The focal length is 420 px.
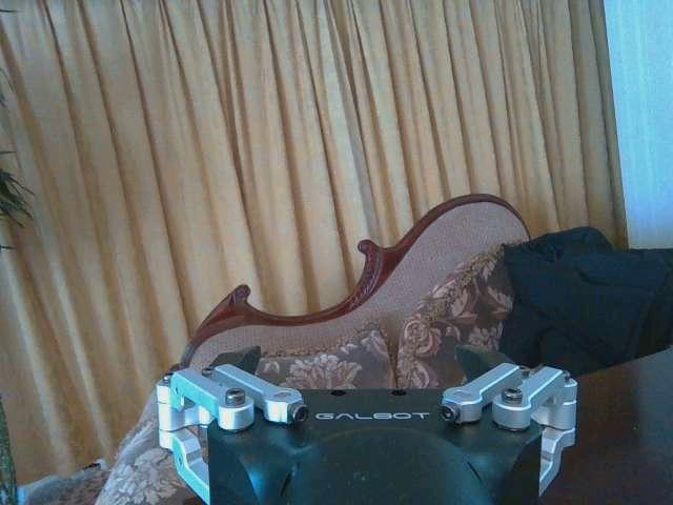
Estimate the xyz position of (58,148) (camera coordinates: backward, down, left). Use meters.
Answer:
(-1.951, -0.516, 1.328)

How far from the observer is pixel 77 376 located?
2019 mm

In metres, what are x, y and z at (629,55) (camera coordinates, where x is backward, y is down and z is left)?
(-2.075, -1.021, -1.467)

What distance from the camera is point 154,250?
2093 mm

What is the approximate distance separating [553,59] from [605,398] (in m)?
2.646

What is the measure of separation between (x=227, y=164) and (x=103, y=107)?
631 mm

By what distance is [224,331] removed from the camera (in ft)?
5.422

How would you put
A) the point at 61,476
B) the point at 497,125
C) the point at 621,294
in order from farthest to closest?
the point at 497,125 > the point at 61,476 > the point at 621,294

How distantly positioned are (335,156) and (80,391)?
1.768m

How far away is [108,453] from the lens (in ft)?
6.805

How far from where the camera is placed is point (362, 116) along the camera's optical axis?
231.7 cm

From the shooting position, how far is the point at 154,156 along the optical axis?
6.774 ft

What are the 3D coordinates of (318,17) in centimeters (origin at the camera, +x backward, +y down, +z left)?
(-217.8, -127.0, 10.7)

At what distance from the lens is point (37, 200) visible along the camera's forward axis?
1941mm

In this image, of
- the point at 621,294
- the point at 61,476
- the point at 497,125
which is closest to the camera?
the point at 621,294

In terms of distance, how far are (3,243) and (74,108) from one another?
2.326 feet

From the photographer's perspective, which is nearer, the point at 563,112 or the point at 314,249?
the point at 314,249

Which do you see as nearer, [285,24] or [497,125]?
[285,24]

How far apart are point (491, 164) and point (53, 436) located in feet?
9.078

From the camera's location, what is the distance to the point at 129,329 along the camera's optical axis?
210.2 cm

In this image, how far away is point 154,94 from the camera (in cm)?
204.2

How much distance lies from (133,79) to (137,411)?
5.472 feet
